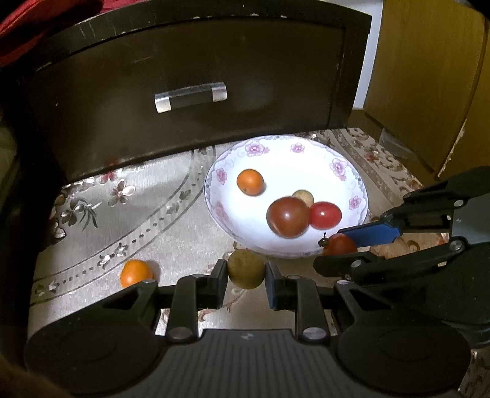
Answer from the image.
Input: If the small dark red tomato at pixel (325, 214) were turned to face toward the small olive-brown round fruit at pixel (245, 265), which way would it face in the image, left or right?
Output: Left
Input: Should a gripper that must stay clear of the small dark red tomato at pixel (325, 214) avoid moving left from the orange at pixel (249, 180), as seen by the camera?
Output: No
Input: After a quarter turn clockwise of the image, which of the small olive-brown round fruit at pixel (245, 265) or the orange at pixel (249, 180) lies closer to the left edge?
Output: The small olive-brown round fruit
